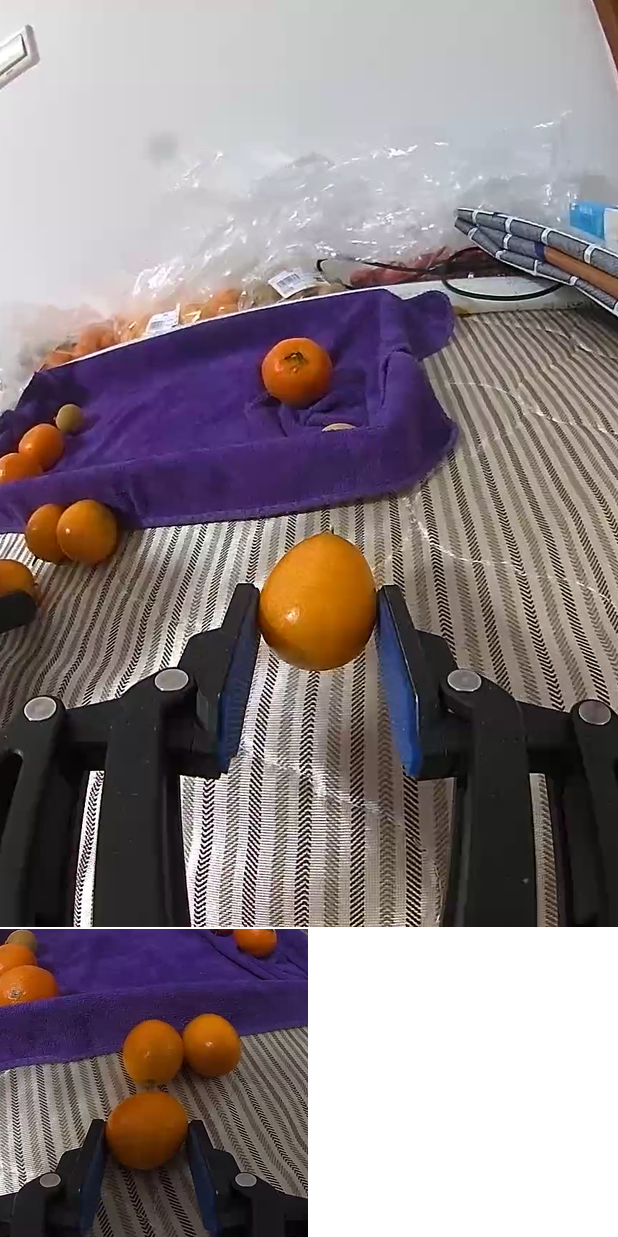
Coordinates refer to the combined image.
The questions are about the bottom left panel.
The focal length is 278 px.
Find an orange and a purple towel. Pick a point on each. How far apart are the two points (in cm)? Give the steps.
Orange: pixel (147, 1127), depth ≈ 10.1 cm
Purple towel: pixel (129, 956), depth ≈ 22.0 cm
Difference across the image ≈ 11.1 cm
Depth difference = 22.0 − 10.1 = 11.9 cm
Total distance = √(difference across the image² + depth difference²) = √(11.1² + 11.9²) = 16.3 cm
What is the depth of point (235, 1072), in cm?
15.9
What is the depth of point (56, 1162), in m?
0.12
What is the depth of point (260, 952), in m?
0.23
